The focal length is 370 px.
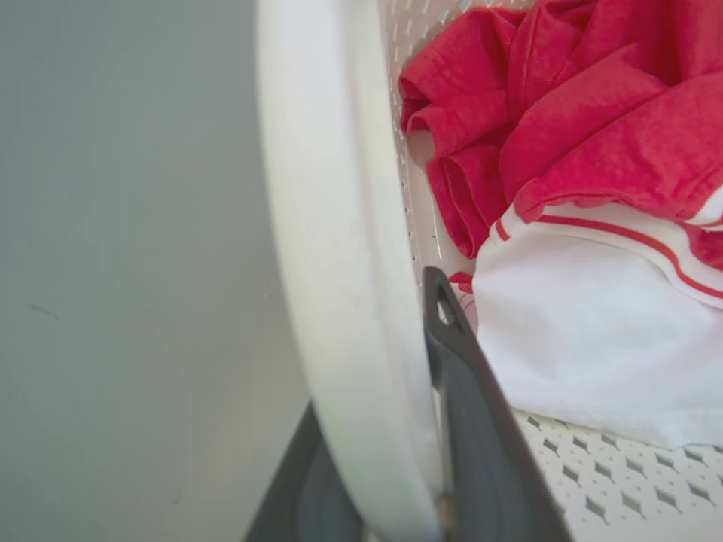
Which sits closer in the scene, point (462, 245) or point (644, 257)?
point (644, 257)

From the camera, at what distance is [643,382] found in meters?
0.120

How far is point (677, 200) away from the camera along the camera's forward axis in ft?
0.342

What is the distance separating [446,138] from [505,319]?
0.076 meters

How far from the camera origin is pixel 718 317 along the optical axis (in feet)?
0.378

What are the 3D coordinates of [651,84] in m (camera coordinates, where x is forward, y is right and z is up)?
(0.113, 0.100, 0.064)

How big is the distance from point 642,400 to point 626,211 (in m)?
0.067

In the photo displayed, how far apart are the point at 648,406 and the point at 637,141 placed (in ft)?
0.299

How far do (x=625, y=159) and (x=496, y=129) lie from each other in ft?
0.175

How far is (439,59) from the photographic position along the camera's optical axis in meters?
0.146

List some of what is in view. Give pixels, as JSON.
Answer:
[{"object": "handle", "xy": [336, 264]}]

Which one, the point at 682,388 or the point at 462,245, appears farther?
the point at 462,245

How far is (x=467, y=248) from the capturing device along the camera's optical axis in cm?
16.2

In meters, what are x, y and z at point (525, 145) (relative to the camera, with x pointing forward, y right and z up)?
(0.134, 0.062, 0.048)

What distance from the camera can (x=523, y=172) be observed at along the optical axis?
136 millimetres

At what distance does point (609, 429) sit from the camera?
12.5cm

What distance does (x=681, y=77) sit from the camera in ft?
0.374
